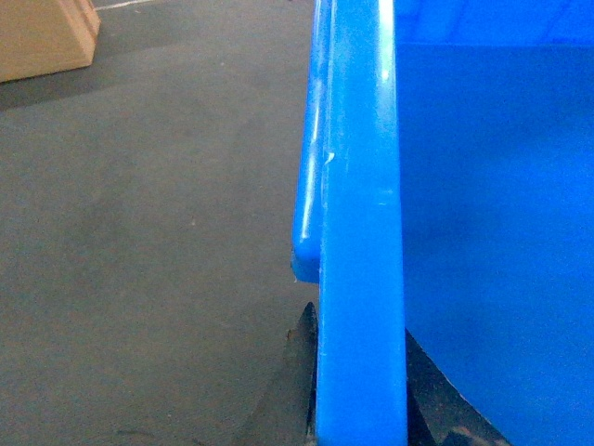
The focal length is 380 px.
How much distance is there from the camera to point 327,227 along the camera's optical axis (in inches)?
2.71

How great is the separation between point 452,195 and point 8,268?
0.51 meters

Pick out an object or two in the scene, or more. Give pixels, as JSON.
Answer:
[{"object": "cardboard box", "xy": [47, 37]}]

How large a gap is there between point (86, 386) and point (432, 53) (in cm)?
41.5

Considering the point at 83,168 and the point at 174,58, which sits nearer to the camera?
the point at 83,168

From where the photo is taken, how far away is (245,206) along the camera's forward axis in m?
0.49

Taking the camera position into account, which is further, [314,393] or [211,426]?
[211,426]

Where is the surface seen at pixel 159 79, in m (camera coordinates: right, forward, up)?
(-0.283, 0.722, 0.295)

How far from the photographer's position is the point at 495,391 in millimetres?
204

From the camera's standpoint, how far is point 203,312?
394 millimetres

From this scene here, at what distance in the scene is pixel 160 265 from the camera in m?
0.44

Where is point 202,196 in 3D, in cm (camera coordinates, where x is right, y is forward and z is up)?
(-14.0, 50.9, 4.8)

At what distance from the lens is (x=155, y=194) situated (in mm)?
521

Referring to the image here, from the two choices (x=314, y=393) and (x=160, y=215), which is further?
(x=160, y=215)

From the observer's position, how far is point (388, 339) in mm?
64

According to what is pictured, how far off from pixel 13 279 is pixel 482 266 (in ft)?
1.69

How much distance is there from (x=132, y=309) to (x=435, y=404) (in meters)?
0.40

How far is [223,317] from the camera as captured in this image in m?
0.39
